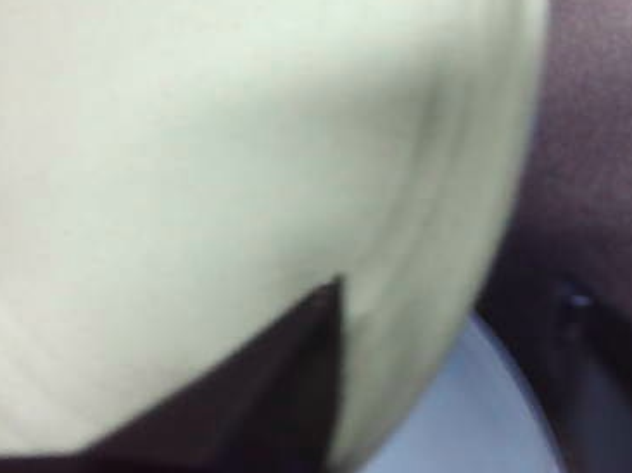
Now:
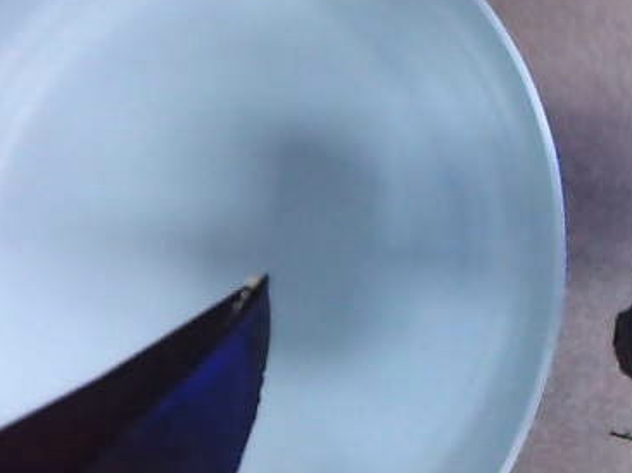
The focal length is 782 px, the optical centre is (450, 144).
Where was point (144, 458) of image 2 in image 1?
on the gripper
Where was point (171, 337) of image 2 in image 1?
on the gripper
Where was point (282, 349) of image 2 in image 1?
out of view
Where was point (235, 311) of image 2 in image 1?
on the gripper
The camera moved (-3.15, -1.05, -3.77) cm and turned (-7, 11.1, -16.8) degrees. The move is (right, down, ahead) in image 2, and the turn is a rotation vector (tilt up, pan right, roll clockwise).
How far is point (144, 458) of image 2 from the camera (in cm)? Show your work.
In image 1: it moves with the camera, so can't triangulate
Depth by eye ≈ 8.7 cm
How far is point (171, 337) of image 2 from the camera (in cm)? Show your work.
In image 1: it moves with the camera, so can't triangulate
Depth by eye ≈ 10.7 cm
